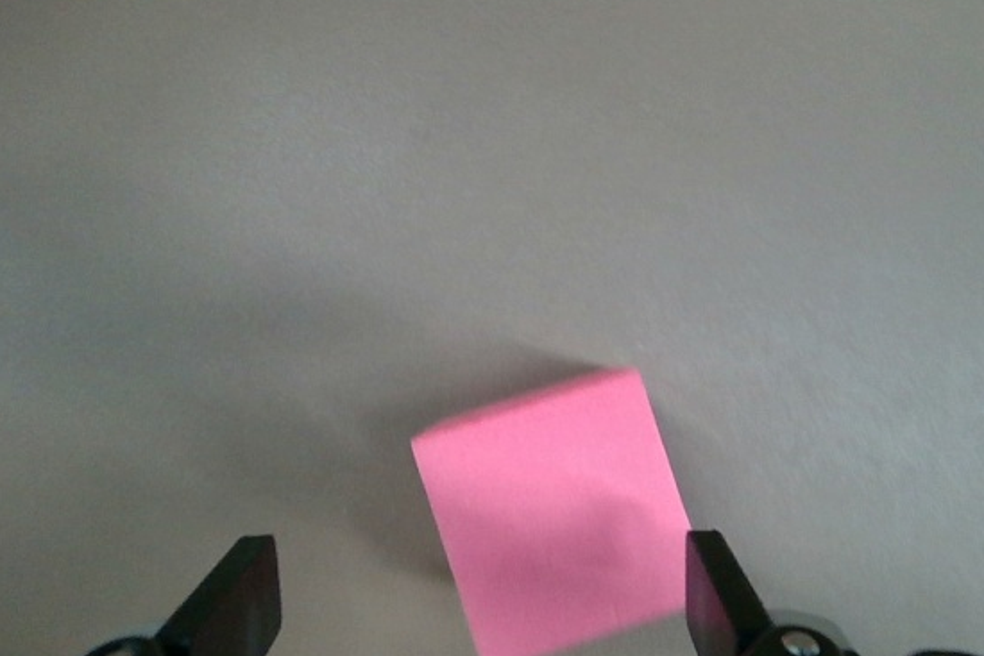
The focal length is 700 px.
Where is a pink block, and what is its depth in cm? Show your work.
Pixel: (551, 488)
Endpoints: (448, 553), (673, 482)
Span in pixels = sqrt((673 - 448)^2 + (553 - 482)^2) = 236 px
Physical span: about 5.8 cm
Depth = focal length * physical span / span in pixels = 700 * 5.8 / 236 = 17.2 cm
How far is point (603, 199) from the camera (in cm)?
23.7
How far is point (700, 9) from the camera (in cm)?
24.1
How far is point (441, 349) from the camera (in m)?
0.233
